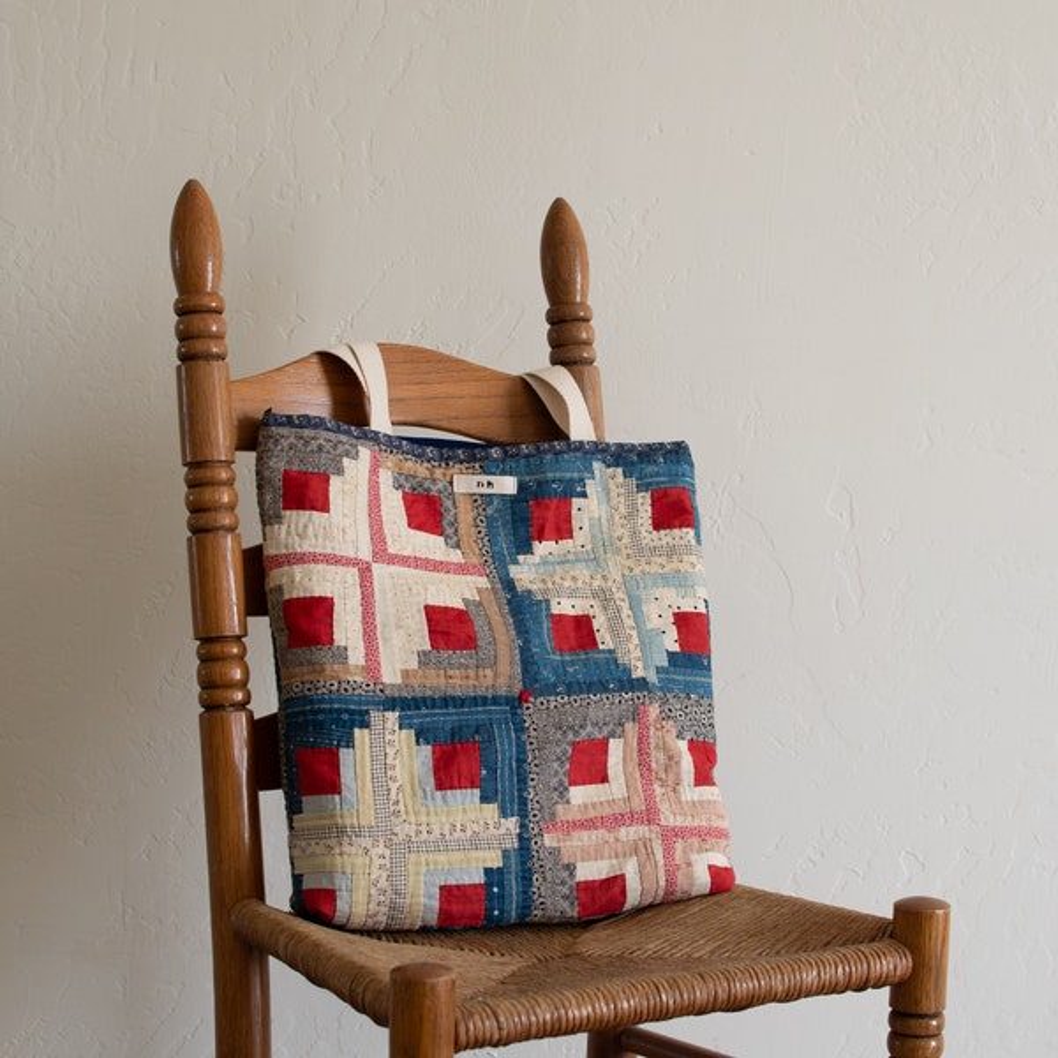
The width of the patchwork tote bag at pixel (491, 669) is 0.37 metres.
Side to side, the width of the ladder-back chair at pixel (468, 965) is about 0.52 metres.
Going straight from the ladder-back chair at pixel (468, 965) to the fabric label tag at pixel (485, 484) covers 0.45 metres.
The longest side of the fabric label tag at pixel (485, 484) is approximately 0.06 metres.
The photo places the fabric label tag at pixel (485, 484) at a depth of 1.96 metres.
